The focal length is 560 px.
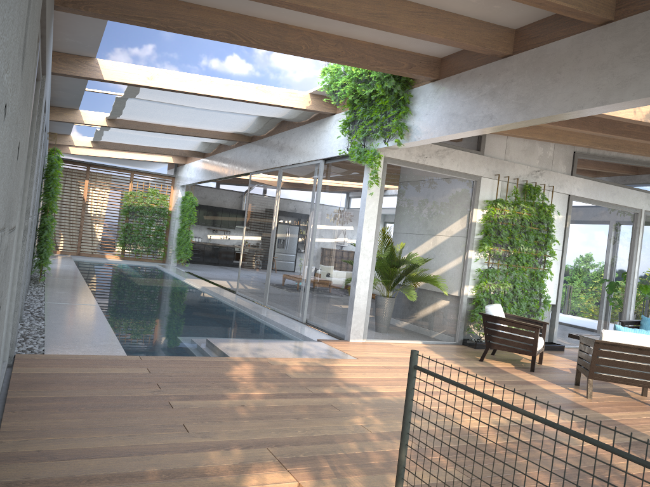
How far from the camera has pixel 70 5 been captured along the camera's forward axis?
4.91 m

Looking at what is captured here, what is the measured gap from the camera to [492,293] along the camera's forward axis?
888 cm

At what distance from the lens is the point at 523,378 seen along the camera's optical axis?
6.72 m

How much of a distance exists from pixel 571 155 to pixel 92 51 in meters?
7.68

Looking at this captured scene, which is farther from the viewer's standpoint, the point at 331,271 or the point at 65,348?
the point at 331,271

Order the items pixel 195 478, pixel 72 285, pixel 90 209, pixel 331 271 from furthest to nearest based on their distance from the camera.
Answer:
pixel 90 209 > pixel 72 285 > pixel 331 271 > pixel 195 478

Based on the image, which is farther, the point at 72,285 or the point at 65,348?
the point at 72,285

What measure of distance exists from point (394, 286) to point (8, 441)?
5788 millimetres

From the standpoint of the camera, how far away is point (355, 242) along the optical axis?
26.9 ft

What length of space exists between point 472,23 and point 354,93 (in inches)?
94.3

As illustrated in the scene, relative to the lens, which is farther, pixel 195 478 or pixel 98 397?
pixel 98 397

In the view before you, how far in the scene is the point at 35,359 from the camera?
4980 mm

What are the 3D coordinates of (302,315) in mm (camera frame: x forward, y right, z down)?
(9346, -374, 1196)

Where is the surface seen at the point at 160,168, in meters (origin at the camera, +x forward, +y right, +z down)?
(19.71, -5.75, -2.63)

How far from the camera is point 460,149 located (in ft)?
28.2

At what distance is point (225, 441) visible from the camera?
3577mm

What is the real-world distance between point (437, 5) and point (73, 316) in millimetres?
5781

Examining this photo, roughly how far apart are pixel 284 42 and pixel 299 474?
4.28 m

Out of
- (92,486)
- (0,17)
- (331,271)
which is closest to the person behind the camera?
(0,17)

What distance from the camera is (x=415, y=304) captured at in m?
8.41

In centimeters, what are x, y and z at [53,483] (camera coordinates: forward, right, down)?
(275, -133, 118)

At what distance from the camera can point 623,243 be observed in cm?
1043

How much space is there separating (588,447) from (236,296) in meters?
8.74
